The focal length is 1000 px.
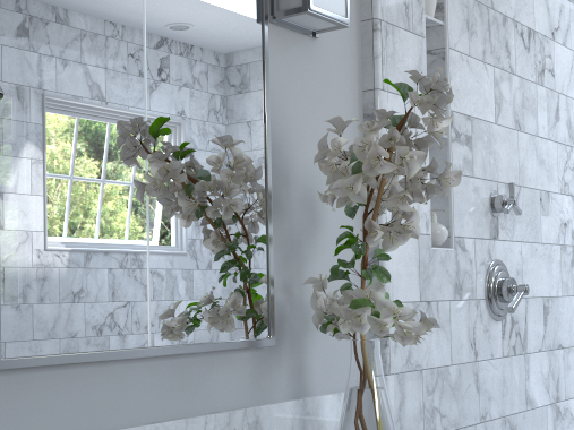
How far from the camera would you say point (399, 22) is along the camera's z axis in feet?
19.6

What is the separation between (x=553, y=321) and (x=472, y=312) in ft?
1.54

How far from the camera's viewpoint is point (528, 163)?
570 centimetres

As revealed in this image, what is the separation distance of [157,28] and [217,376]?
24.9 inches

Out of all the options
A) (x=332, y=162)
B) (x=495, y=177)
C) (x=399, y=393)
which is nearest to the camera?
(x=332, y=162)

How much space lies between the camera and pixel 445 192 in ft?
6.06

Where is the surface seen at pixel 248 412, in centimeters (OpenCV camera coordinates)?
(-7, 37, 187)

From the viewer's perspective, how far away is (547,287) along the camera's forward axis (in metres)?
5.40

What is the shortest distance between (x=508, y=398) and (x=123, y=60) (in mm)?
3807

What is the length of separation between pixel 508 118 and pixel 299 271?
3964 mm

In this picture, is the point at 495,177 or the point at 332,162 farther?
the point at 495,177

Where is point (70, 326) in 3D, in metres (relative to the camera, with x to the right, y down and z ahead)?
(-0.33, 0.17, 1.50)

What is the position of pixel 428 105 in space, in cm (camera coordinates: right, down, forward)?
(24, -18, 175)

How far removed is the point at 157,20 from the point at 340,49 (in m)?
0.65

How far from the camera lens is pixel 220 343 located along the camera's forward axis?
70.6 inches

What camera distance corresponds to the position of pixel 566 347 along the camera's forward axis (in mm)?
5309

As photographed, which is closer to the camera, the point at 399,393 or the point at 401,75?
the point at 399,393

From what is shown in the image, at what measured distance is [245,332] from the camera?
6.12 ft

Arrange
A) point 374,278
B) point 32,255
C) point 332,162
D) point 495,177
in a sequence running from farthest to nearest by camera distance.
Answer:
1. point 495,177
2. point 374,278
3. point 332,162
4. point 32,255

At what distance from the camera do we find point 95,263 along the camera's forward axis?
155 cm

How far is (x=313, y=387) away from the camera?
209 centimetres

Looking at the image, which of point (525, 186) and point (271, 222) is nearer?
point (271, 222)

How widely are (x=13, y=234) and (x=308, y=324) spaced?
0.83 metres
